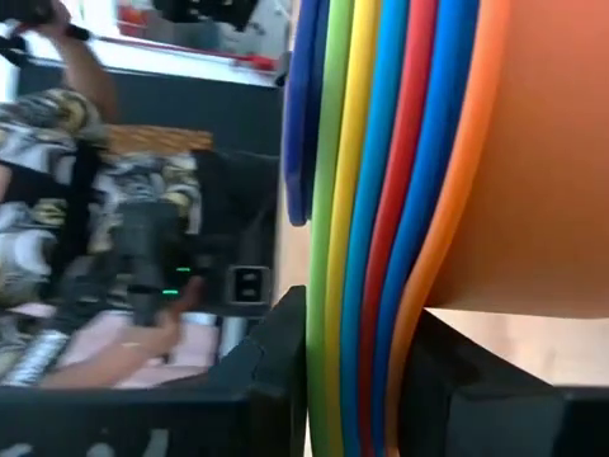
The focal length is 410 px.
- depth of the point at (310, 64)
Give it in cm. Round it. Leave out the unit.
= 6
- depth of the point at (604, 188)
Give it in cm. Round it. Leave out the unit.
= 7
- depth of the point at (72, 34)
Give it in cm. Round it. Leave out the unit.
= 67
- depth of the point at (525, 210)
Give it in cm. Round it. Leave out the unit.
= 7
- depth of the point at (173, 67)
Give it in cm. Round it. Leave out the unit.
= 265
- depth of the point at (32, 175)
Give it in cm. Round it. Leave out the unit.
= 63
